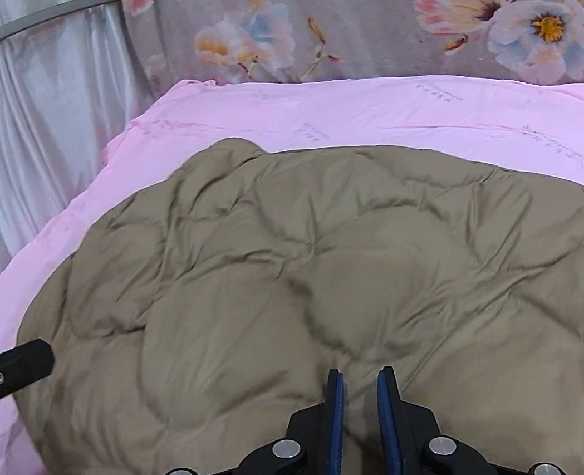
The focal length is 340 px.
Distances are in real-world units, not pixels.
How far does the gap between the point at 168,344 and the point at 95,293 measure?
0.083 meters

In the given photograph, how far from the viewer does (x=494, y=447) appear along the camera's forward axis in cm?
7.3

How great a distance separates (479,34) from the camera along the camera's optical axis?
1.702ft

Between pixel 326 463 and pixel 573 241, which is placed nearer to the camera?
pixel 326 463

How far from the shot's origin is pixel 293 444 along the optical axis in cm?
7.1

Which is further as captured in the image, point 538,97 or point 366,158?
point 538,97

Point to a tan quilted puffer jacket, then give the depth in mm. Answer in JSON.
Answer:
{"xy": [381, 268], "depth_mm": 138}

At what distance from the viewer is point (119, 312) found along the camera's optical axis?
0.172m

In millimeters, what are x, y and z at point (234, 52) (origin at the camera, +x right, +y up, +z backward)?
(-158, 458, -760)

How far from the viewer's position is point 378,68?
26.12 inches

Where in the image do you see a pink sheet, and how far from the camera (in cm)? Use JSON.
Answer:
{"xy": [464, 112], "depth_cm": 45.0}

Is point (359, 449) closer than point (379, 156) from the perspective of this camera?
Yes

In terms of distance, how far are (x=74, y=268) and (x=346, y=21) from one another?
2.159ft

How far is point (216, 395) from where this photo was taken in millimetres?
118

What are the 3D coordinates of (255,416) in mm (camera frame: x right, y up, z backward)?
(-14, -61, -108)

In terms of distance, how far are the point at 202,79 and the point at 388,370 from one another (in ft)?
3.076

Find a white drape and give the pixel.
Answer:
[35,118]

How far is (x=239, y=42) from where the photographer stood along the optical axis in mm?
734

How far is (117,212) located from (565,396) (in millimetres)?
291

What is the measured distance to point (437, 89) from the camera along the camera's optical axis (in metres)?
0.522
